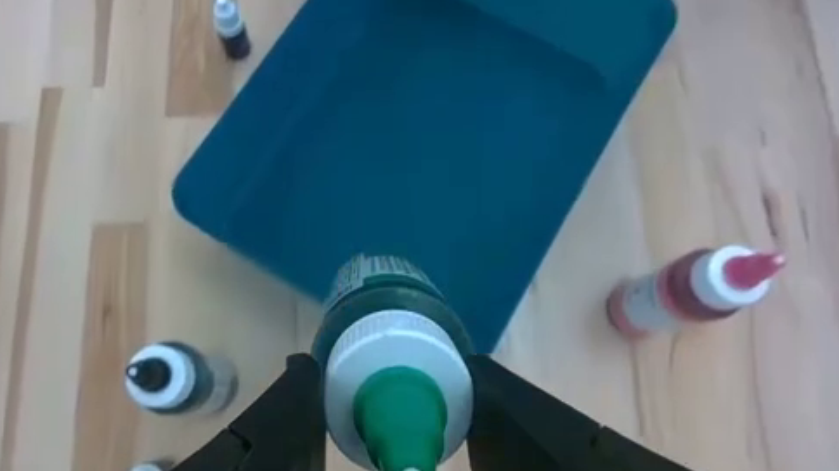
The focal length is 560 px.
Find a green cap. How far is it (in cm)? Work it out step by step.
Pixel: (397, 400)
Edge pixels: (359, 432), (442, 432)
Size in pixels = 442 − 359 = 83 px
Physical size ≈ 1.3 cm
Depth = focal length × physical size / size in pixels = 560 × 1.3 / 83 = 8.8 cm
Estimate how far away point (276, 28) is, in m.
0.39
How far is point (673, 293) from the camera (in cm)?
27.5
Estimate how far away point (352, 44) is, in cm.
38.7
